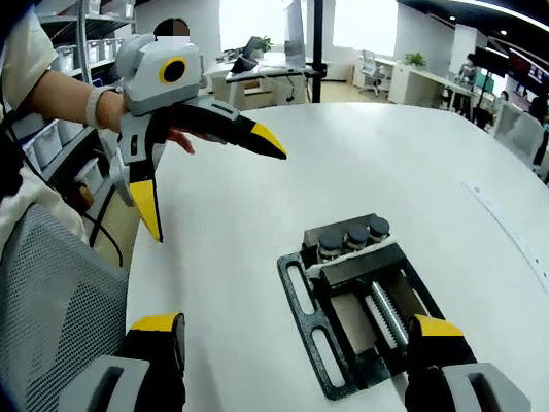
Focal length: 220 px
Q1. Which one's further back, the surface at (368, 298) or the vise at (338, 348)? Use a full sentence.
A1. Comparing how far the surface at (368, 298) and the vise at (338, 348) are from the camera, the farther is the surface at (368, 298).

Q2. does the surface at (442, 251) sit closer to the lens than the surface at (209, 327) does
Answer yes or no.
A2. no

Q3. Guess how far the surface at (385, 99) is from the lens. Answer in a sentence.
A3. The distance between the camera and the surface at (385, 99) comes out to 332.8 cm.

